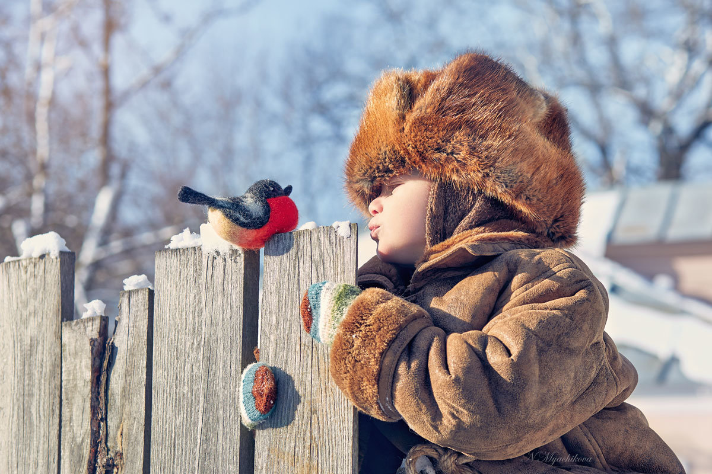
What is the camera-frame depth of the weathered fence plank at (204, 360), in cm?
231.9
